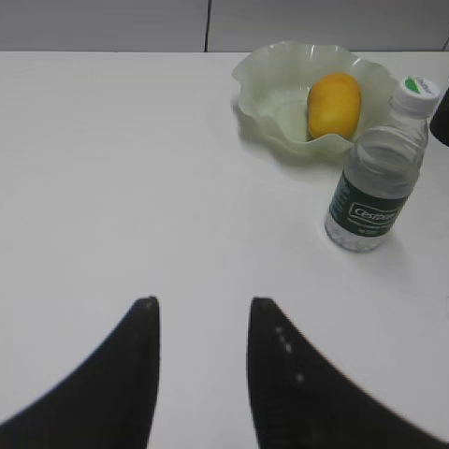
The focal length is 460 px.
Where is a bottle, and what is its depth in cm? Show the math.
Pixel: (381, 173)
Endpoints: (343, 247), (427, 79)
Size in pixels = √((427 − 343)² + (247 − 79)²) = 188 px
Actual size ≈ 16.6 cm
Distance from the camera = focal length × actual size ÷ size in pixels = 460 × 16.6 ÷ 188 = 40.6 cm
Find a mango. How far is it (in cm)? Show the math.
Pixel: (335, 97)
Endpoints: (308, 105), (360, 105)
Size in pixels = 360 − 308 = 52 px
Actual size ≈ 6.0 cm
Distance from the camera = focal length × actual size ÷ size in pixels = 460 × 6.0 ÷ 52 = 53.1 cm
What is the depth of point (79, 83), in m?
0.616
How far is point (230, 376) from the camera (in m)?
0.355
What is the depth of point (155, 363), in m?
0.109
